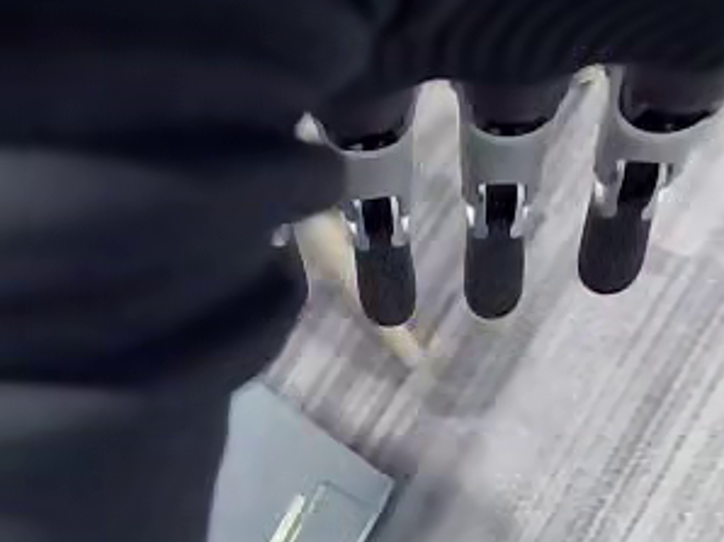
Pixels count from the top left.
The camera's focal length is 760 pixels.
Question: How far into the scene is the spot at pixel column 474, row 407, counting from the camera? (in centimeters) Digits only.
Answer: 71.3

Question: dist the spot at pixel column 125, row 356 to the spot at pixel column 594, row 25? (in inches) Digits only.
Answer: 2.4

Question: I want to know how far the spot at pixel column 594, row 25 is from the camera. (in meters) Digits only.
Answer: 0.088

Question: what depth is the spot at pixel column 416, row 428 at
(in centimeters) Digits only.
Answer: 72.4

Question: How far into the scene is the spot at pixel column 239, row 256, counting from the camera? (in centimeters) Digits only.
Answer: 6.0

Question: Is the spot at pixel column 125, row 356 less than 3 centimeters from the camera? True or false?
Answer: false

